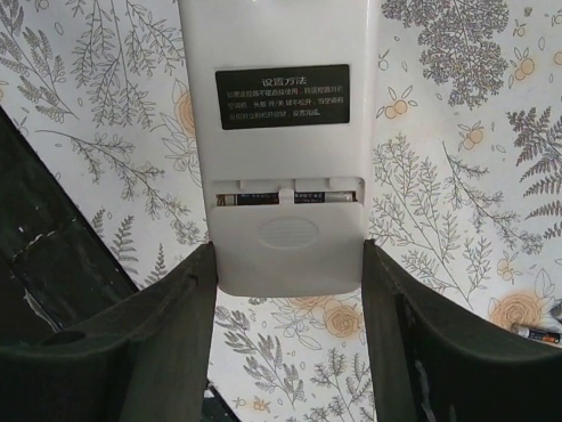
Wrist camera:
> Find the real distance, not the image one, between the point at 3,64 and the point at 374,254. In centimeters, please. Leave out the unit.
28.3
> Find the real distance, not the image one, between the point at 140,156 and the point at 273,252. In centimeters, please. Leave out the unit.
19.4
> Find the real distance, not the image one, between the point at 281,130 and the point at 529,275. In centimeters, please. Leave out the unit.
30.5
